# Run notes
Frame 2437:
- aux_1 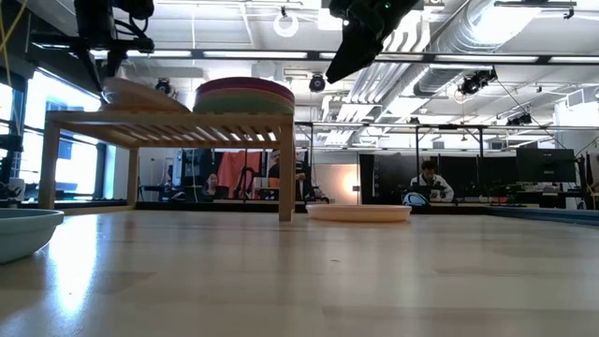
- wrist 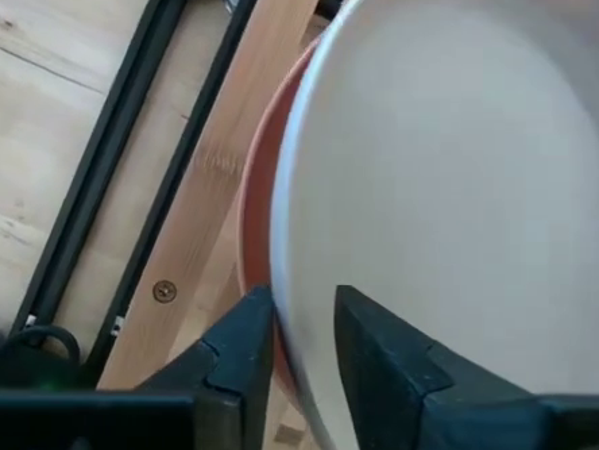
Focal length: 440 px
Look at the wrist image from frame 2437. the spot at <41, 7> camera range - 29.6 centimetres
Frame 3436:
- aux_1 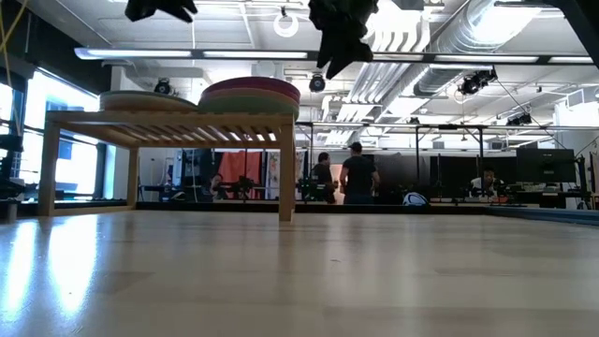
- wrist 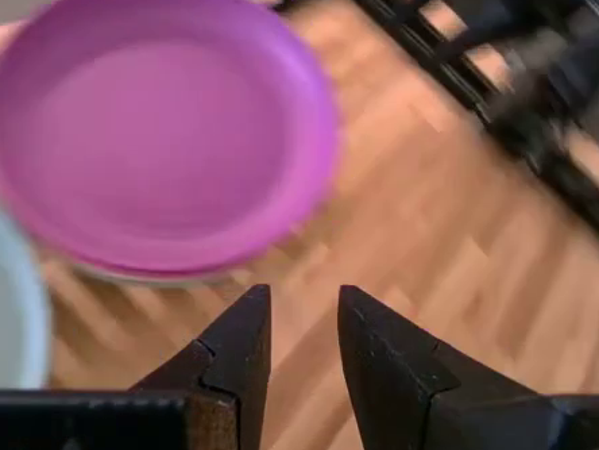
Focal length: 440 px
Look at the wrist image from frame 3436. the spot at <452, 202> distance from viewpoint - 62.4 centimetres
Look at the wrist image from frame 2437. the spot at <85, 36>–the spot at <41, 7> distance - 3.6 centimetres
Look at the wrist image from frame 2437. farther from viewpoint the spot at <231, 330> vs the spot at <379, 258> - The spot at <379, 258>
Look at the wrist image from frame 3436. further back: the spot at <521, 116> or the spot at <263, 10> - The spot at <521, 116>
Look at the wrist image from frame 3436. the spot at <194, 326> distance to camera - 41.9 centimetres
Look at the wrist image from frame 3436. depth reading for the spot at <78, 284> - 39.1 centimetres
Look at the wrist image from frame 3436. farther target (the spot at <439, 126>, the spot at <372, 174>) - The spot at <439, 126>
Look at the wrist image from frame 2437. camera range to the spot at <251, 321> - 8.1 centimetres
